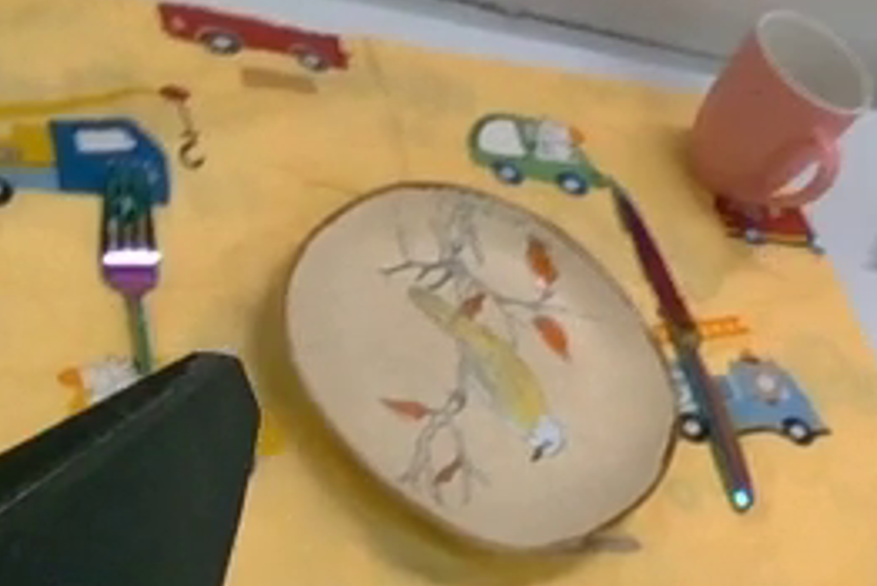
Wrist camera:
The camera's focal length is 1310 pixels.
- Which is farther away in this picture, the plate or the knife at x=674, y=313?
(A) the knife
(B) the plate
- (A) the knife
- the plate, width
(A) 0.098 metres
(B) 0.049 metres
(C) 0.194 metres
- (C) 0.194 metres
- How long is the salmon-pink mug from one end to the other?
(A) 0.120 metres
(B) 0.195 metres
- (A) 0.120 metres
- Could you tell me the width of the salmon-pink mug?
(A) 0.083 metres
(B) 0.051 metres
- (A) 0.083 metres
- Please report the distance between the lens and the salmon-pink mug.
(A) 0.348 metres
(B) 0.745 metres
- (B) 0.745 metres
